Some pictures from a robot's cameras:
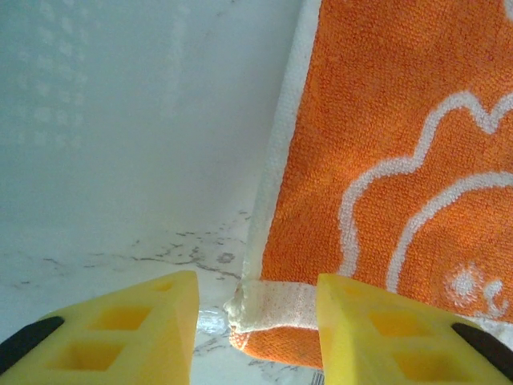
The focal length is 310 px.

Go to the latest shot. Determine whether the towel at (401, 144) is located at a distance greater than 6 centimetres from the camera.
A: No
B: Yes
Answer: B
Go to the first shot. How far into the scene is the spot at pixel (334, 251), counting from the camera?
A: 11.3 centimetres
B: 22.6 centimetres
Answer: A
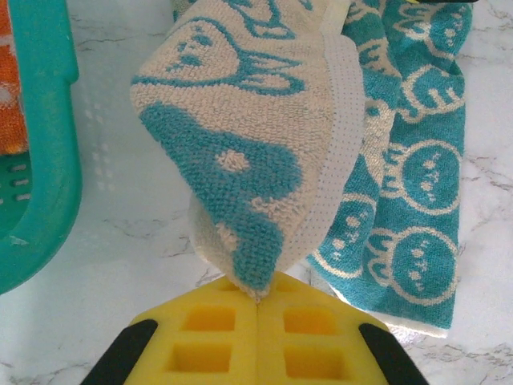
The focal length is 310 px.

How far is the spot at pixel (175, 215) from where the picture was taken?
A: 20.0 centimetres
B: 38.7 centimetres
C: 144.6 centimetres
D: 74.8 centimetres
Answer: A
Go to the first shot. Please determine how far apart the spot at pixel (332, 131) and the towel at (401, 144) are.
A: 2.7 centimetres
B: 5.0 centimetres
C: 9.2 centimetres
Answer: A
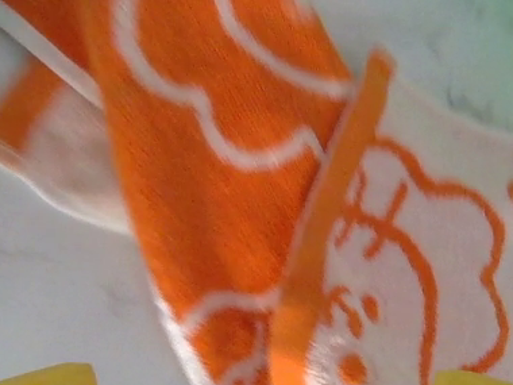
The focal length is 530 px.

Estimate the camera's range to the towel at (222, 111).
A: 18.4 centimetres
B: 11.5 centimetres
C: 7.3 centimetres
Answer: A
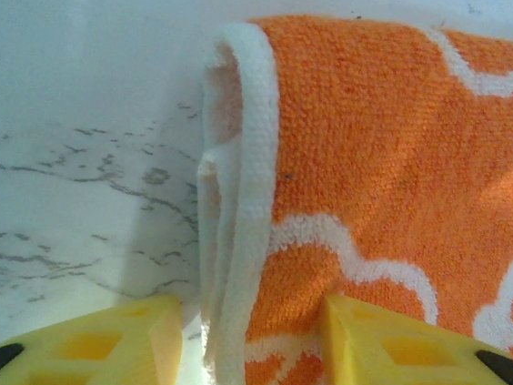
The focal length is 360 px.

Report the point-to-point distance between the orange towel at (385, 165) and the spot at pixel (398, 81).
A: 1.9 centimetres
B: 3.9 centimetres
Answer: A
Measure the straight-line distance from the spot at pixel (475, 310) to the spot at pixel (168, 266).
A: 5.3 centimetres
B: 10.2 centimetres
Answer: B
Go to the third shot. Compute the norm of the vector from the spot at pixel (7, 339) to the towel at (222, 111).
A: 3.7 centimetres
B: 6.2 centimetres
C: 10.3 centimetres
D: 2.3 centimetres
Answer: C
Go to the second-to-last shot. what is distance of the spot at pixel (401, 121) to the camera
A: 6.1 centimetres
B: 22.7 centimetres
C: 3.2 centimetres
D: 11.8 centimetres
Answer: B
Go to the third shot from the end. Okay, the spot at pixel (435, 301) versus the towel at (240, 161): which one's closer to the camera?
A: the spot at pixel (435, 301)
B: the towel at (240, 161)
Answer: B
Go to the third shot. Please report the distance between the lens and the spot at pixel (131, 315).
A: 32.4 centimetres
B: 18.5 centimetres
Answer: B
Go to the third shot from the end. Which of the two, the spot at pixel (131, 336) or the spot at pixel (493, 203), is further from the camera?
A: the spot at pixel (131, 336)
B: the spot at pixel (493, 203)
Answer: B
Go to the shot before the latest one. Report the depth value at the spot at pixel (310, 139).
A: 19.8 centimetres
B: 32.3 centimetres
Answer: A
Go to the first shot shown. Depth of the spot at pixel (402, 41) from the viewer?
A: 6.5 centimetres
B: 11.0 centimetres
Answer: B
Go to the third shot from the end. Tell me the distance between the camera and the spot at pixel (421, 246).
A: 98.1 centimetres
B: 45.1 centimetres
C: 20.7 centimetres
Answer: C
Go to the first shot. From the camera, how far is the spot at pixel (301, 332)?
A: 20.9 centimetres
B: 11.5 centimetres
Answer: B
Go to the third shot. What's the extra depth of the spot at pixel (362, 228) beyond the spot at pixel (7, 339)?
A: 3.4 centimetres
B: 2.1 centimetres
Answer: A
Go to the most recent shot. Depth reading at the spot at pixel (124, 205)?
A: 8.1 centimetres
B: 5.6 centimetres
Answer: A
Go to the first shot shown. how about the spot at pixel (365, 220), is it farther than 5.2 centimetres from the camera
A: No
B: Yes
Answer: B
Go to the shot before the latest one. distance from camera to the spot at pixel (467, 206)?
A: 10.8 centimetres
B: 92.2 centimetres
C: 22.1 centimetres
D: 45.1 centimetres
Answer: C
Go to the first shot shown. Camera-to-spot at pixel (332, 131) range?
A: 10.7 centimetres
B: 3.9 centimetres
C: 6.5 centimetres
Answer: A
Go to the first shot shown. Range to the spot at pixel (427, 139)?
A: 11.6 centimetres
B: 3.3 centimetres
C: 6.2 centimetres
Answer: A
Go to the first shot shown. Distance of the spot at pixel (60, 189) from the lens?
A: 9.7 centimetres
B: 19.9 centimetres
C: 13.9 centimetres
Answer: A
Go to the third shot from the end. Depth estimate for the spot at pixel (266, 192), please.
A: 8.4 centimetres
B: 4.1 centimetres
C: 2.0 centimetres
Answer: A
